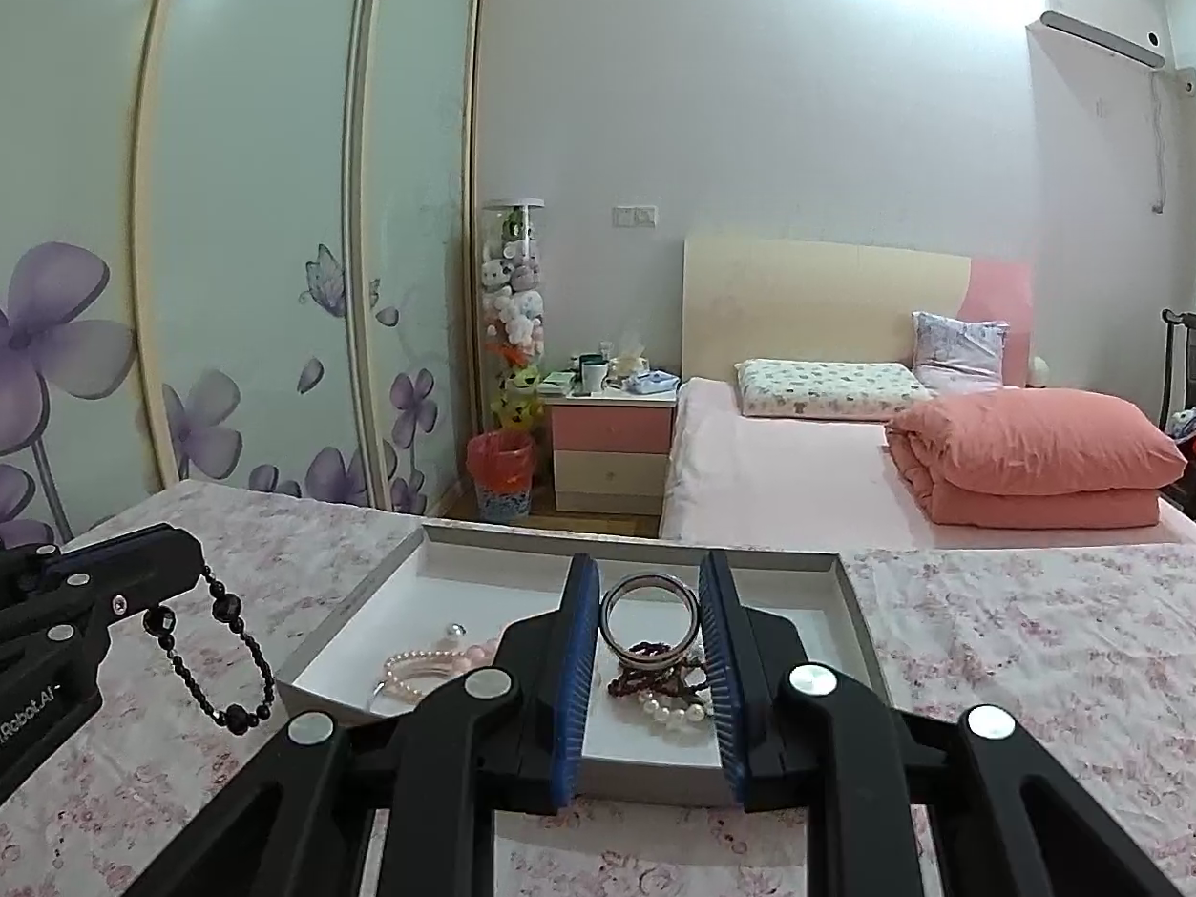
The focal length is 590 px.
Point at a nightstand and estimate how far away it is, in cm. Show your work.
Position in the image: (611, 442)
Edge pixels: (605, 511), (609, 388)
Span in the image = √((609 - 605)² + (511 - 388)²) = 123 px
Actual span ≈ 46.3 cm
Distance = focal length · actual span / span in the image = 590 · 46.3 / 123 = 222.1 cm
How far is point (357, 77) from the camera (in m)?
1.329
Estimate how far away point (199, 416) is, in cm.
95.3
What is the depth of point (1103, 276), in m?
2.073
